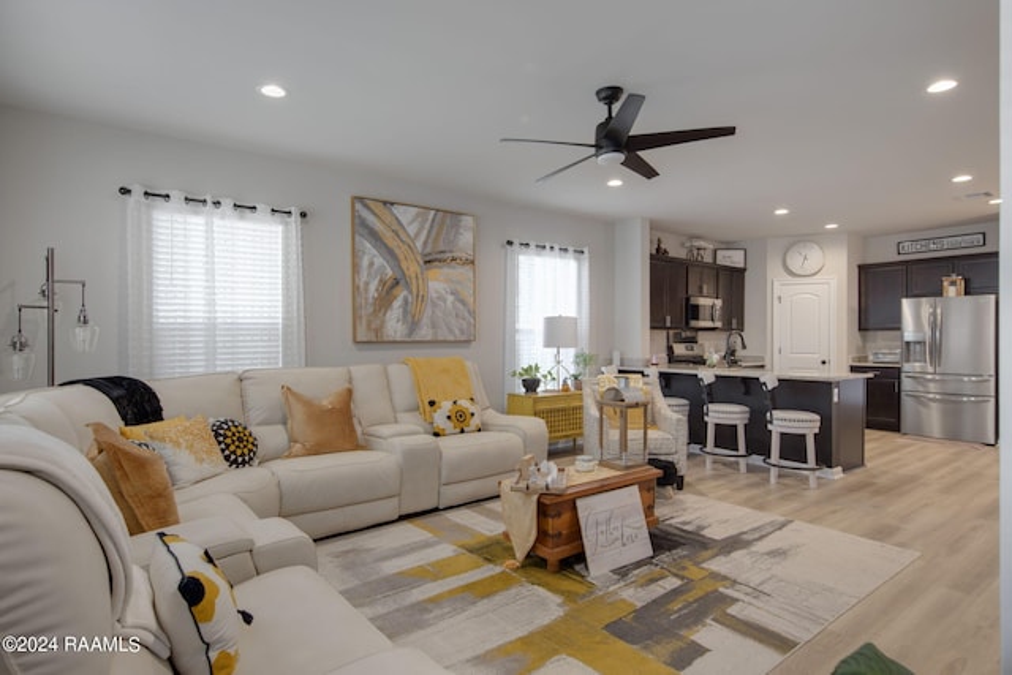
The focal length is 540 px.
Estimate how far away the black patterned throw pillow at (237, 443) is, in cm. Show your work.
Edge pixels: (234, 419), (234, 468)
Actual size ≈ 29.6 cm
Size in the image = 468 − 419 = 49 px
Distance from the camera = focal length × actual size / size in the image = 540 × 29.6 / 49 = 326.2 cm
